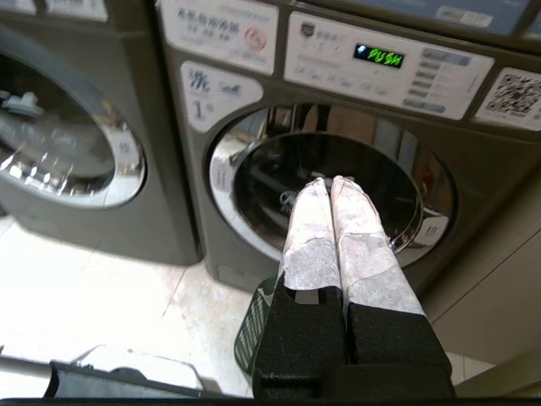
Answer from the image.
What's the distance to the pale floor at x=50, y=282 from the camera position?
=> 129.9cm
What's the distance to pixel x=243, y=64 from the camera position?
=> 57.9cm
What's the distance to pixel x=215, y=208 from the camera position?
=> 92.5cm
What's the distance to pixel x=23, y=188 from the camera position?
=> 108.5cm
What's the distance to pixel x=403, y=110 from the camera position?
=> 55.5cm
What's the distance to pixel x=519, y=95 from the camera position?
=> 49.1cm
